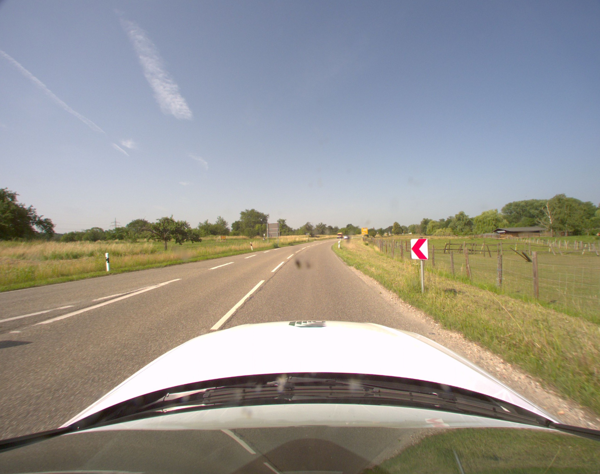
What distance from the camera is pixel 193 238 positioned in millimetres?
29780

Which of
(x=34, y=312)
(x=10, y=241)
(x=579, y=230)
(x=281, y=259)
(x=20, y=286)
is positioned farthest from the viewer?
(x=579, y=230)

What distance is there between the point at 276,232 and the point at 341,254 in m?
23.1

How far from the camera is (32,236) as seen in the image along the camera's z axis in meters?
31.3

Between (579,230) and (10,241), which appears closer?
(10,241)

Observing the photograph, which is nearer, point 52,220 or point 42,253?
point 42,253

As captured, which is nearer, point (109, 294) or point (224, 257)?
point (109, 294)

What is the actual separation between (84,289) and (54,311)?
279 cm

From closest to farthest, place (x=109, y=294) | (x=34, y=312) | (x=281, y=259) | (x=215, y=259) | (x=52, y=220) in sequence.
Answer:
(x=34, y=312), (x=109, y=294), (x=281, y=259), (x=215, y=259), (x=52, y=220)

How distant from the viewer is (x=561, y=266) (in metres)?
15.3

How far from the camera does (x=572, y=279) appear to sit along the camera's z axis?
1096cm

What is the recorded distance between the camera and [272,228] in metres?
39.1

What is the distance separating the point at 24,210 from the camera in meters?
29.7

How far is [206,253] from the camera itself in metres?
21.0

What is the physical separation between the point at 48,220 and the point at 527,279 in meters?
51.9

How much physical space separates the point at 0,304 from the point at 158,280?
11.6 feet

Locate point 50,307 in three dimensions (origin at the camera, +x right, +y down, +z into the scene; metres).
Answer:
(-5.93, 1.65, 5.25)

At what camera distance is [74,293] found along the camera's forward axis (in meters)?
6.62

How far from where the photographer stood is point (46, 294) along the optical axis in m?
6.85

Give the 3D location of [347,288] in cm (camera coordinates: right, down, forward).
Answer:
(125, 149, 646)

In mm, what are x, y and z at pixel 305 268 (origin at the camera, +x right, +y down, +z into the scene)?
(85, 1545, 10739)

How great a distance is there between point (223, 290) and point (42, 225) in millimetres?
42333

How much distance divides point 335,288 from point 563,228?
109 m
